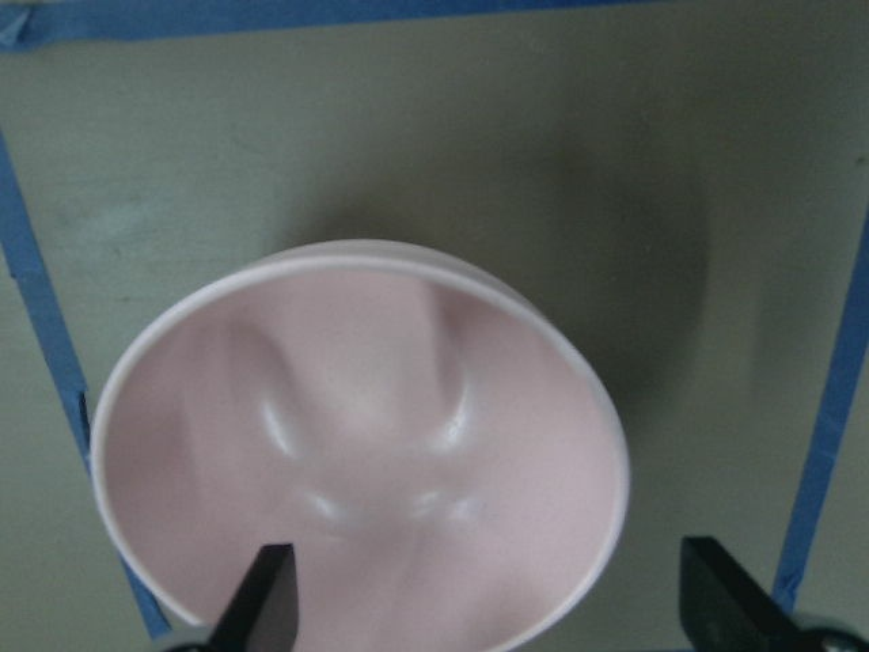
> Say how far the tool tip is from the bowl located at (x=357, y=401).
Roughly 0.060m.
